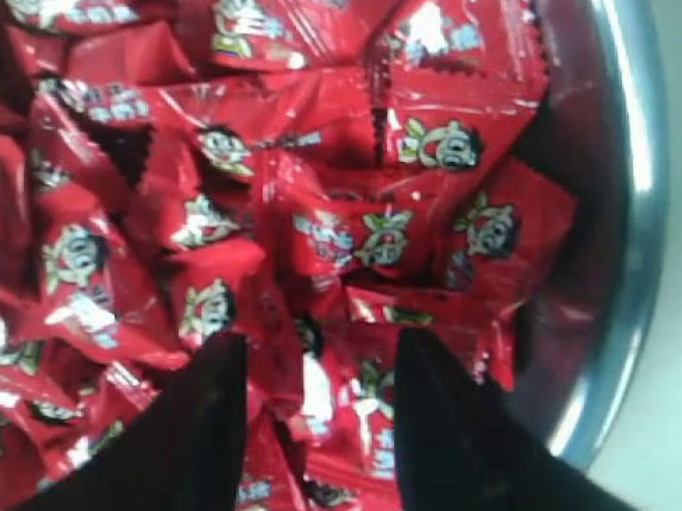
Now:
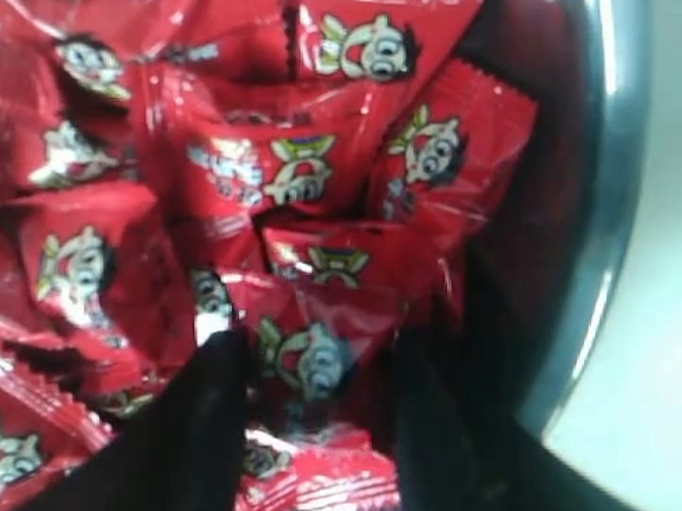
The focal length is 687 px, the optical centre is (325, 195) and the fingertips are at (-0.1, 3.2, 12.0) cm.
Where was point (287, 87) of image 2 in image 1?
[375, 172]
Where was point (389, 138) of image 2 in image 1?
[454, 218]
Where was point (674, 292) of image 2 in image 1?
out of view
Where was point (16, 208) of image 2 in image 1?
[163, 264]
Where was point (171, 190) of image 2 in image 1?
[278, 251]
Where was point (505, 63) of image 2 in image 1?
[551, 161]
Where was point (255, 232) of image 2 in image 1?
[341, 290]
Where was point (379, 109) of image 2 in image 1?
[448, 193]
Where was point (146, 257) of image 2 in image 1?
[259, 304]
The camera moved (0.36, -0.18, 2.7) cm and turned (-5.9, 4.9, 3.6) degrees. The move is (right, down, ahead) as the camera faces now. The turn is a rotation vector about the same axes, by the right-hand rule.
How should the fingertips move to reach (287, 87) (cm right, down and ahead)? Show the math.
Same point in image 1: (375, 172)
Lens distortion: small
Corrected for the turn = (375, 172) rotated by (5.9, -4.9, -3.6) degrees = (313, 100)
Shift in x = 313 - 287 = 26 px
Pixels from centre = 313 - 325 = -12 px
Depth = (focal length × move right - pixels from centre × move ahead) / shift = (687 × 0.36 - (-12) × 2.7) / 26 = (247.32 - (-32.4)) / 26 = 279.72 / 26 = 10.8 cm
Right of the camera = (x - centre x) × depth / focal length = (287 - 325) × 10.8 / 687 = -0.6 cm
Down from the camera = (y - centre y) × depth / focal length = (87 - 195) × 10.8 / 687 = -1.7 cm
Offset = (right, down, depth) - fingertips = (-0.6, -1.7, 10.8) - (-0.1, 3.2, 12.0) = (-0.5, -4.9, -1.2) cm
Would the fingertips close on that exact spot? no
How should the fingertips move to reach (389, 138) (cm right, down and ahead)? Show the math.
Same point in image 1: (454, 218)
Lens distortion: small
Corrected for the turn = (454, 218) rotated by (5.9, -4.9, -3.6) degrees = (393, 141)
Shift in x = 393 - 389 = 4 px, too small to triangulate
Depth by eye ≈ 12.3 cm
Right of the camera = (x - centre x) × depth / focal length = (389 - 325) × 12.3 / 687 = 1.1 cm
Down from the camera = (y - centre y) × depth / focal length = (138 - 195) × 12.3 / 687 = -1.0 cm
Offset = (right, down, depth) - fingertips = (1.1, -1.0, 12.3) - (-0.1, 3.2, 12.0) = (1.2, -4.2, 0.3) cm
Would the fingertips close on that exact spot? no
